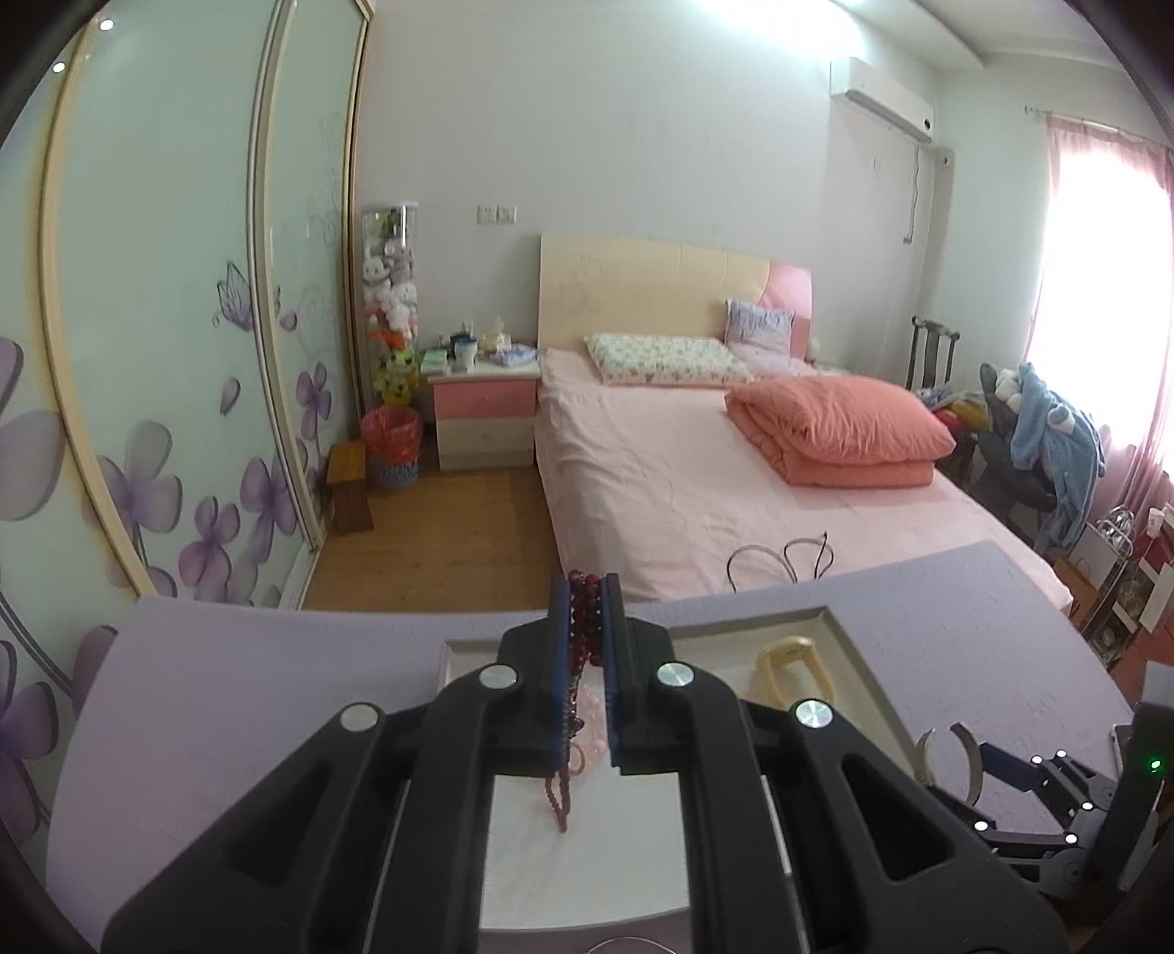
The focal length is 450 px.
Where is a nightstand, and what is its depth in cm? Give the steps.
Location: (486, 409)
Opposite edges: (482, 361), (488, 468)
Size in pixels = √((488 - 482)² + (468 - 361)²) = 107 px
True size ≈ 47.1 cm
Distance = focal length · true size / size in pixels = 450 · 47.1 / 107 = 198.1 cm
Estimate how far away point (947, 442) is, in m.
1.162
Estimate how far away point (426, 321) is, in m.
1.924
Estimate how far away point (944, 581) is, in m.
0.430
